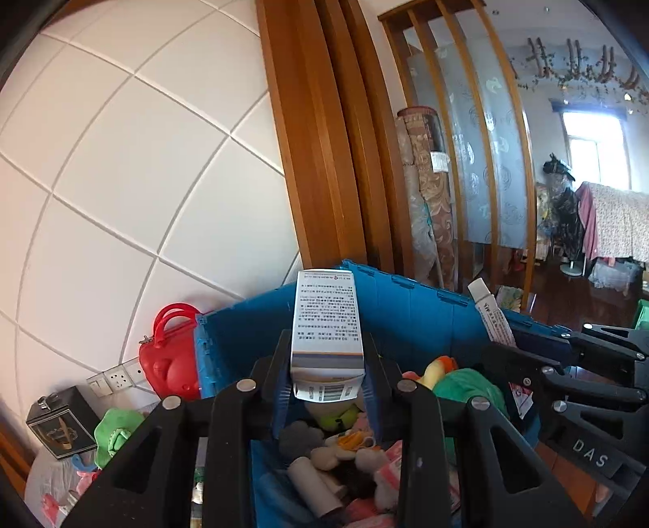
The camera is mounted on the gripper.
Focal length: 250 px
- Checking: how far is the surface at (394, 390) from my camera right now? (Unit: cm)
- 7.8 centimetres.
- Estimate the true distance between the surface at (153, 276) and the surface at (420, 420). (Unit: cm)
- 72.7 centimetres.
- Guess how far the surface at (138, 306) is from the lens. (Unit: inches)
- 22.2 inches.
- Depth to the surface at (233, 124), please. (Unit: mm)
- 635 millimetres.
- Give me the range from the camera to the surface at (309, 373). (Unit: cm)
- 9.4 centimetres.
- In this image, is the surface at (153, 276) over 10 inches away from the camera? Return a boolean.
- True
